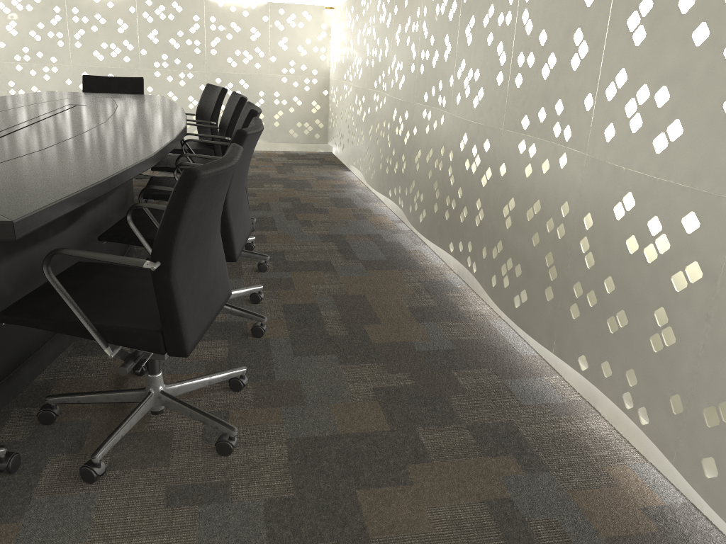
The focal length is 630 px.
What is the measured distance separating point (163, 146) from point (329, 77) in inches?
169

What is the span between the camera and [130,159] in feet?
6.36

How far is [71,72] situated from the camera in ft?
18.9

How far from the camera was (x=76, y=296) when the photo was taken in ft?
5.18

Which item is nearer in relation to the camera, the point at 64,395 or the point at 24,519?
the point at 24,519

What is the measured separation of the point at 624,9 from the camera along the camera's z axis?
5.46 feet

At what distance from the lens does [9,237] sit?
1.25 metres

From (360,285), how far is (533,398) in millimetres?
1101

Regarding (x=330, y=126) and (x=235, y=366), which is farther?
(x=330, y=126)

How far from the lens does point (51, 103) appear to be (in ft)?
11.2

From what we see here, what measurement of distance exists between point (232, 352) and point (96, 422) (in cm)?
54

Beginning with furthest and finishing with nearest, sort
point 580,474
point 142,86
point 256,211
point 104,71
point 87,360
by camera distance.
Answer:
point 104,71 → point 142,86 → point 256,211 → point 87,360 → point 580,474

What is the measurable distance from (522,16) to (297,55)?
4.24 meters

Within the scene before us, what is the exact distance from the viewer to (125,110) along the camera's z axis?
3264 millimetres

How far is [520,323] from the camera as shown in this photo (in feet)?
7.35

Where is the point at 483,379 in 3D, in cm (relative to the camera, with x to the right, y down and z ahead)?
(40, 36, 209)

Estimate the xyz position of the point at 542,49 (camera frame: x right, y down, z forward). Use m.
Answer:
(0.60, -0.74, 2.10)

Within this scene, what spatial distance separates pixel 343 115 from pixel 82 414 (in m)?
4.26

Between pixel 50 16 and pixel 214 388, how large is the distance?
503 centimetres

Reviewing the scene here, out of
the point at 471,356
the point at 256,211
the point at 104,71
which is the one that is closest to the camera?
the point at 471,356

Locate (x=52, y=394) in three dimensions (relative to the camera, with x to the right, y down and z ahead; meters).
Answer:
(-0.85, 0.34, 1.71)

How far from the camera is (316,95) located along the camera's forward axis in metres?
6.27

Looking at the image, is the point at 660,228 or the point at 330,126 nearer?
the point at 660,228
